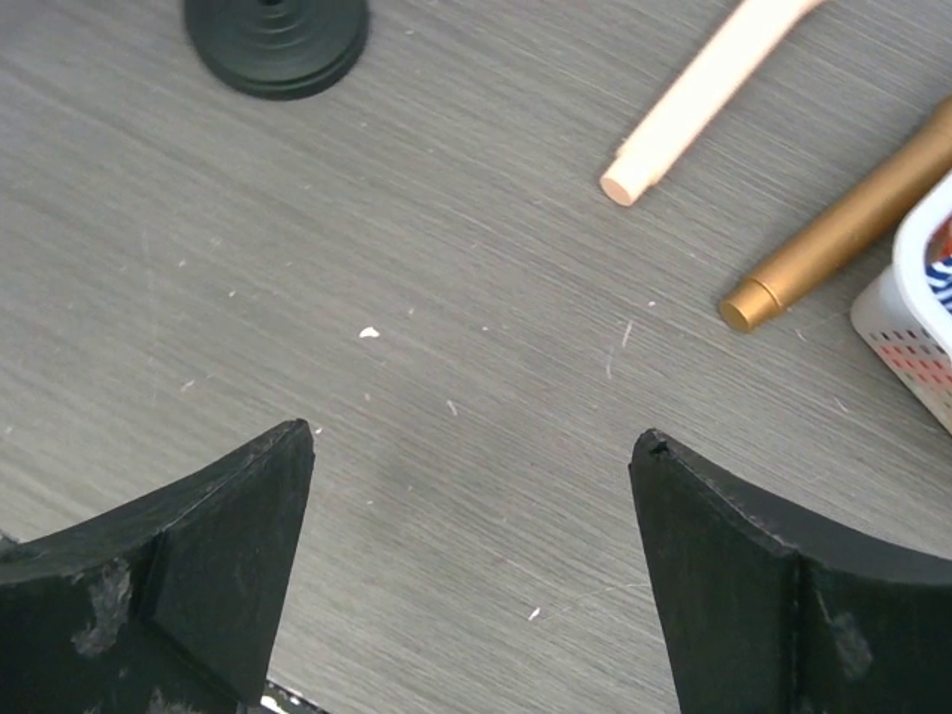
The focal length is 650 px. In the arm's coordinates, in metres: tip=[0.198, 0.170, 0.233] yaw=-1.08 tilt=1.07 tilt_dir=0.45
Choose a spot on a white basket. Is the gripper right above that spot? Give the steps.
White basket: pixel (885, 313)
Going straight down, the gripper lands at: (449, 473)
Gap right in the picture ≈ 0.235 m
Gap up in the picture ≈ 0.083 m
Picture right, in the arm's axes = (cos(yaw), sin(yaw)) = (cos(-1.08), sin(-1.08)) = (0.471, -0.882)
Picture up, in the arm's axes = (-sin(yaw), cos(yaw)) = (0.882, 0.471)
Move = gap right · picture right + gap up · picture up = 0.235 · (0.471, -0.882) + 0.083 · (0.882, 0.471) = (0.184, -0.168) m
Goal = tip + move = (0.198, 0.170) + (0.184, -0.168) = (0.382, 0.002) m
Distance to move = √(0.184² + (-0.168)²) = 0.249 m
Lined up (within 0.02 m)? 0.249 ≥ 0.02, so no
